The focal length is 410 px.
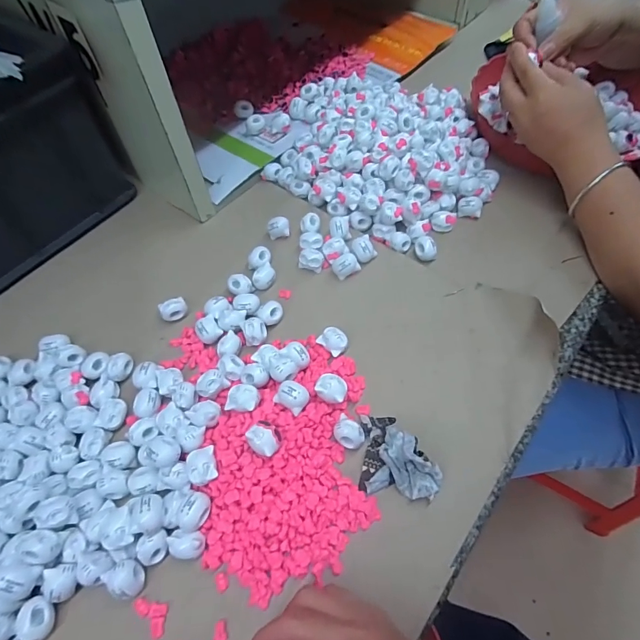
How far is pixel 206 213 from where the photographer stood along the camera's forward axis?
474mm

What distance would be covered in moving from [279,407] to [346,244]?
0.622 feet

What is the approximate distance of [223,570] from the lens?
0.29 meters

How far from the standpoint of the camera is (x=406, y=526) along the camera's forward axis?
30.5 centimetres

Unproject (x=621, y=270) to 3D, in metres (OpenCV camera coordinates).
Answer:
(0.281, -0.047, 0.379)

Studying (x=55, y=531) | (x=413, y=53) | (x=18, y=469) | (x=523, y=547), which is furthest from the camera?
(x=523, y=547)

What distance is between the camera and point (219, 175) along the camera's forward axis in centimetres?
48.9

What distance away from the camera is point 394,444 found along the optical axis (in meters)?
0.31

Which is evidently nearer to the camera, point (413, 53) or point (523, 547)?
point (413, 53)

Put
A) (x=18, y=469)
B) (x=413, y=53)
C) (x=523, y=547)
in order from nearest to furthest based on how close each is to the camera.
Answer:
(x=18, y=469) < (x=413, y=53) < (x=523, y=547)

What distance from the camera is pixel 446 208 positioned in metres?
0.46

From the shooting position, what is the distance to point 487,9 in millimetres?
715

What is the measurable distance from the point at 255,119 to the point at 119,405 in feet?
1.24

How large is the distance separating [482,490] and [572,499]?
726 mm

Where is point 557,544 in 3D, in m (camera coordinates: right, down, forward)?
(0.494, 0.467, 0.847)

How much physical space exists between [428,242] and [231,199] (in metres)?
0.23

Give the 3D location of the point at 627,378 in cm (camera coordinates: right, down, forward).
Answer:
(37.2, 7.1, 49.1)

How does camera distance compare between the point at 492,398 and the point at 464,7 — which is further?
the point at 464,7

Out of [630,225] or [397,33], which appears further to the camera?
[397,33]

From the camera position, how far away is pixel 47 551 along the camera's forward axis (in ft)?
0.89

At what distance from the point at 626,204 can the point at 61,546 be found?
532 millimetres

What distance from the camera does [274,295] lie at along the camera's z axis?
16.43 inches

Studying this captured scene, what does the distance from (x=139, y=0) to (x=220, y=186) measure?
0.641 feet
